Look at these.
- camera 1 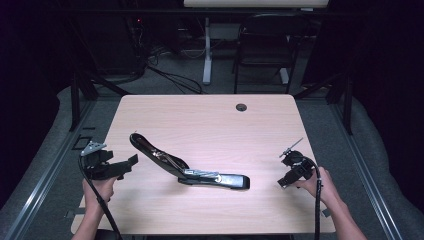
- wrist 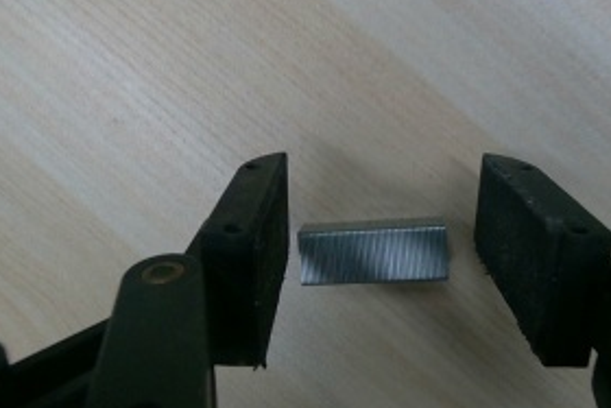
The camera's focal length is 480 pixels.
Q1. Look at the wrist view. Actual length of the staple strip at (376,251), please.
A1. Approximately 3.3 cm.

